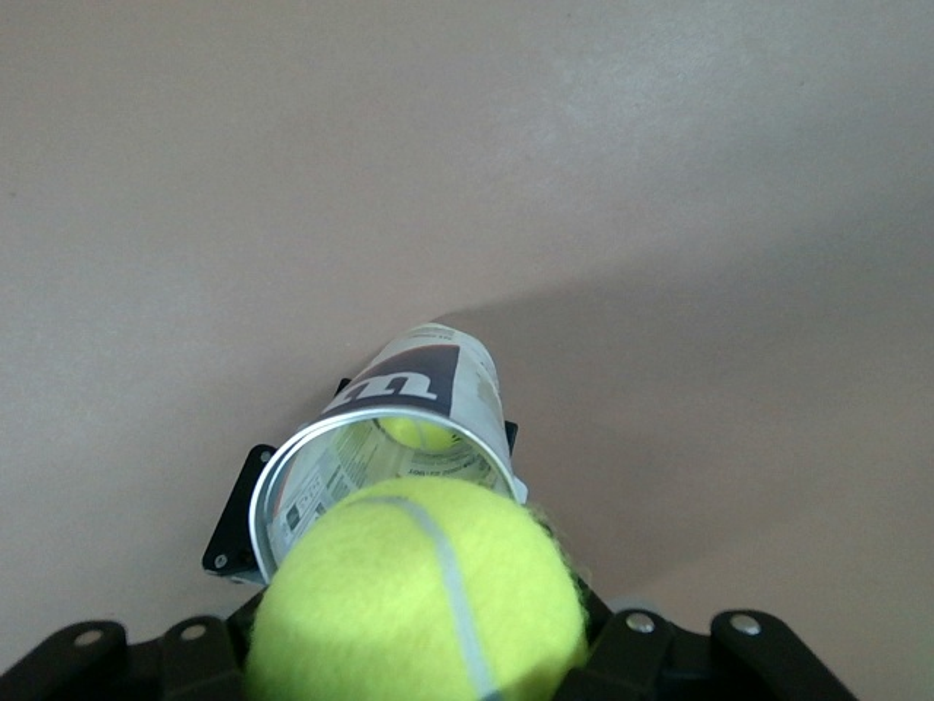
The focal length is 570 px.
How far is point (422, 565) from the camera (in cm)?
9.8
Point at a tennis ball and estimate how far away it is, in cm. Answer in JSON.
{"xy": [426, 590], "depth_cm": 9.5}
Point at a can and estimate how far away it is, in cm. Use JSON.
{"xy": [432, 380], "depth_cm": 19.8}
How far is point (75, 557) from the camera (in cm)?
35.8
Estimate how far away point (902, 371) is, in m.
0.358
